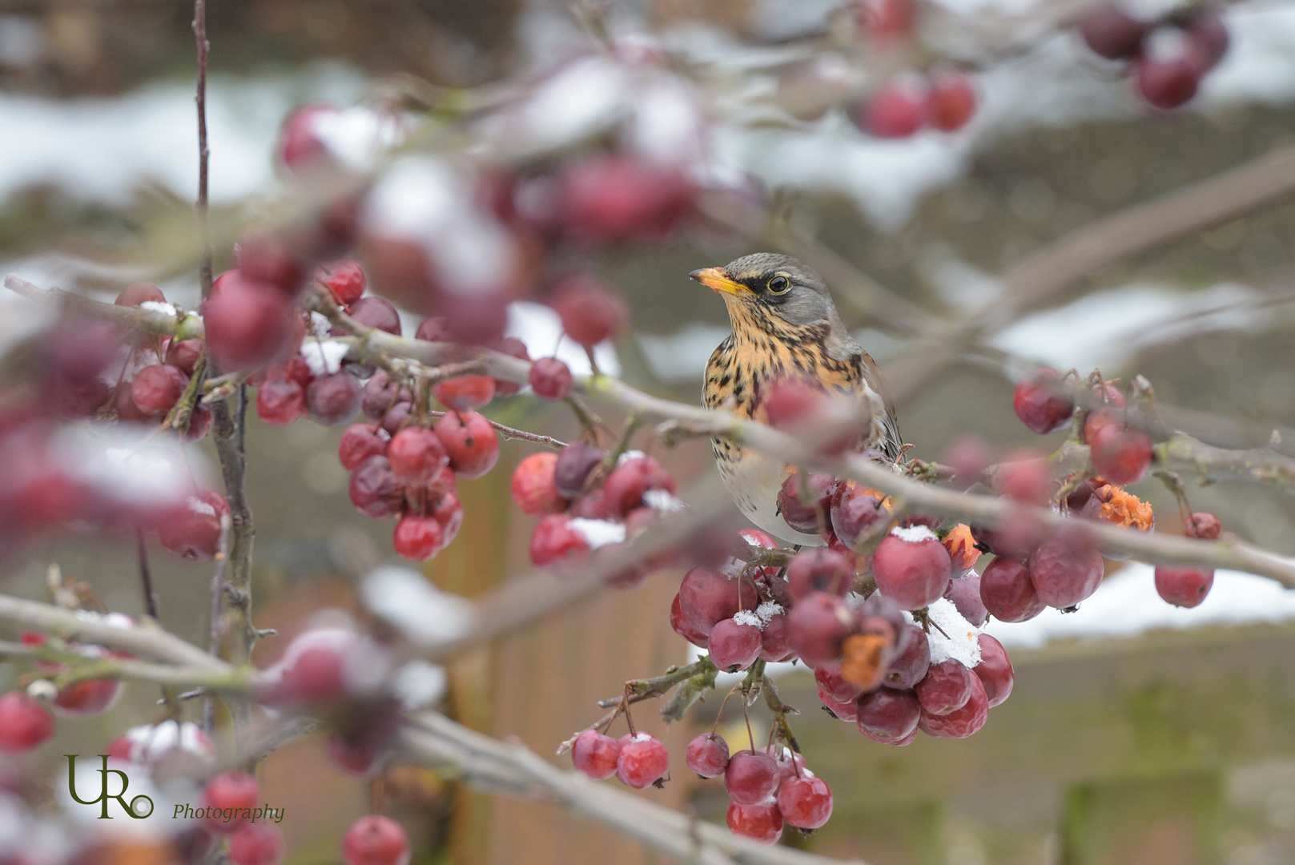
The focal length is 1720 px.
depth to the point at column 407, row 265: 30.2 cm
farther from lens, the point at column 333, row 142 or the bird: the bird
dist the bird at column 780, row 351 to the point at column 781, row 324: 1.5 cm
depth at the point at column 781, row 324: 70.9 cm
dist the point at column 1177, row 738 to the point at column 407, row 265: 60.4 cm
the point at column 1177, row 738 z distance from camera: 80.3 cm
